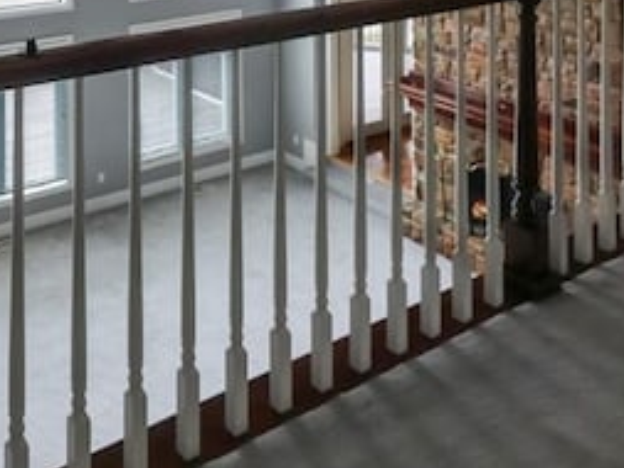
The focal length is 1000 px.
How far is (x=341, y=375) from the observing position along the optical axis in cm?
233

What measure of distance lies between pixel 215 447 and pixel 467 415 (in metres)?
0.56

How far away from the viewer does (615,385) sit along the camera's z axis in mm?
2455

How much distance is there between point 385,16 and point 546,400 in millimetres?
913

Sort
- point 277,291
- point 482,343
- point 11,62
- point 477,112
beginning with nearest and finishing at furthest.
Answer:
point 11,62
point 277,291
point 482,343
point 477,112

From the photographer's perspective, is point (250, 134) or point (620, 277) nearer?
point (620, 277)

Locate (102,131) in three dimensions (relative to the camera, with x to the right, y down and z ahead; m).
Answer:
(-1.89, -0.92, 8.92)

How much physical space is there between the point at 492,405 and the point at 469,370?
15 cm

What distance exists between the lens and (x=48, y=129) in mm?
8902

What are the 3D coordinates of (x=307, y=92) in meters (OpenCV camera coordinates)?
(-0.06, -1.43, 10.15)

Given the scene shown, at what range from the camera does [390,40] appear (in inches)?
90.5

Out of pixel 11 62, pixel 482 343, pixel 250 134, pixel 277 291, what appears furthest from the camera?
pixel 250 134

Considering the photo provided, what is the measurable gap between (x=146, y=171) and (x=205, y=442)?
762 cm

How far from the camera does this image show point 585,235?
3027 mm

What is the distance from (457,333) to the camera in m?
2.62

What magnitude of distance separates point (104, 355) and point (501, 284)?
4.38 m

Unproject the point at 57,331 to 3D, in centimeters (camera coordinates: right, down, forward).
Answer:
(-182, 71, 713)

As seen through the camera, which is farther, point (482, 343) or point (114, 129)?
point (114, 129)

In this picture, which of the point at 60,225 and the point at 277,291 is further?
the point at 60,225

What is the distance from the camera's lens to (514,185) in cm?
288

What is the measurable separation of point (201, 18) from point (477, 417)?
26.1 feet

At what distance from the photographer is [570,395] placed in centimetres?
240

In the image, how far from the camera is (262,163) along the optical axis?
10402 millimetres
